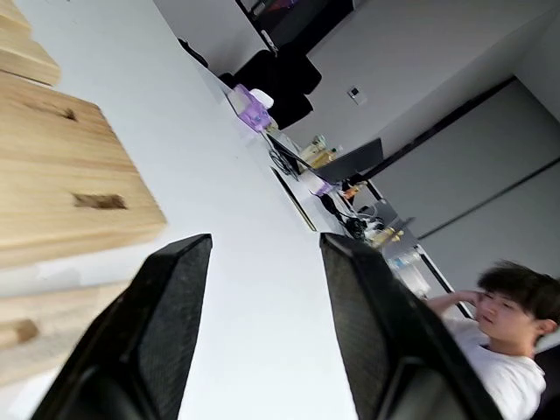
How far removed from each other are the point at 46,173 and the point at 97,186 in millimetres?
28

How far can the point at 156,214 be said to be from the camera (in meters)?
0.204

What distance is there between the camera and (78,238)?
15.3 centimetres

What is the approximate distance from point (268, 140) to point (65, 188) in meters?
0.684

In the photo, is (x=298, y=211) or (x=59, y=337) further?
(x=298, y=211)

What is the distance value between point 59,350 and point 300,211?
1.807ft

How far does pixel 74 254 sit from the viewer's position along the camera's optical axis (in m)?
0.164

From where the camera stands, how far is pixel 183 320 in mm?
74

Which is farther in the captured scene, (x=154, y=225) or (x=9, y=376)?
(x=154, y=225)

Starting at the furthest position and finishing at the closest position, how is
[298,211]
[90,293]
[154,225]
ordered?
[298,211]
[154,225]
[90,293]

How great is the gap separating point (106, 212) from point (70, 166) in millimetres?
37

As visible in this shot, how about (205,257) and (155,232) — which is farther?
(155,232)

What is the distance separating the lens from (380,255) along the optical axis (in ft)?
0.240

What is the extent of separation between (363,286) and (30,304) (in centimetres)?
14.7

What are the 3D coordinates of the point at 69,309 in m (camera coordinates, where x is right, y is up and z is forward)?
(-0.102, -0.042, 0.132)

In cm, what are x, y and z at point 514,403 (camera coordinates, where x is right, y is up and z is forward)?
(61.6, -46.0, 66.7)

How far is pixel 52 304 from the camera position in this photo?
5.00 inches

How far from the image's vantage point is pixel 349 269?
7.1 cm

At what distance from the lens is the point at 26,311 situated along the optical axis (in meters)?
0.118

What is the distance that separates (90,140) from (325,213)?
68.9 centimetres

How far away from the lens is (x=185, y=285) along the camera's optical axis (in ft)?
0.249

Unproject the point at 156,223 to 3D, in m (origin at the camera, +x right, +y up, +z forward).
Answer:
(-0.089, 0.001, 0.199)

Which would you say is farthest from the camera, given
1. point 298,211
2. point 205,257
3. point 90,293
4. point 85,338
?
point 298,211
